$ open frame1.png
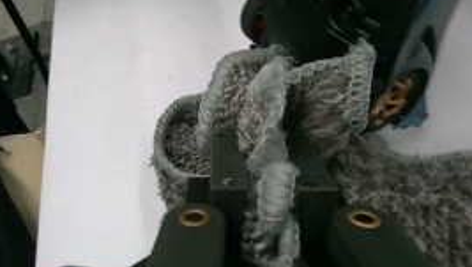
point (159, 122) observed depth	158 mm
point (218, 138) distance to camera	98 mm
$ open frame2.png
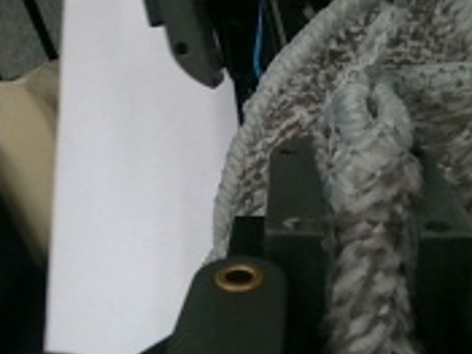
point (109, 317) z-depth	181 mm
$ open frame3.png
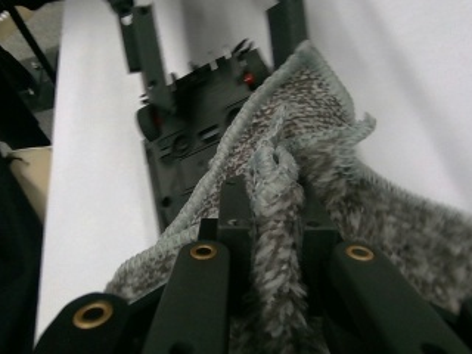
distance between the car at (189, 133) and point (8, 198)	217 mm
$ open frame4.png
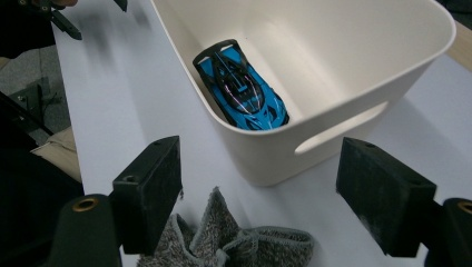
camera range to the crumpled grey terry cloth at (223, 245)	205 mm
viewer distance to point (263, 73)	348 mm
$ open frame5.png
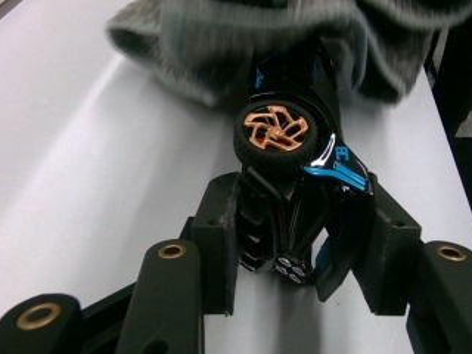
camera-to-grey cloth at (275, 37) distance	104 mm
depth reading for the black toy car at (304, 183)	75 mm
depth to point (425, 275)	58 mm
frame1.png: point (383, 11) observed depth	81 mm
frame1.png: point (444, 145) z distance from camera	145 mm
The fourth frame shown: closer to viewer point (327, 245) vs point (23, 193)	point (327, 245)
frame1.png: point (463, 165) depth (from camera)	119 mm
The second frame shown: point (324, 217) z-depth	79 mm
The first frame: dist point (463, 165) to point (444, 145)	27 mm
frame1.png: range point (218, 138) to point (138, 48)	127 mm
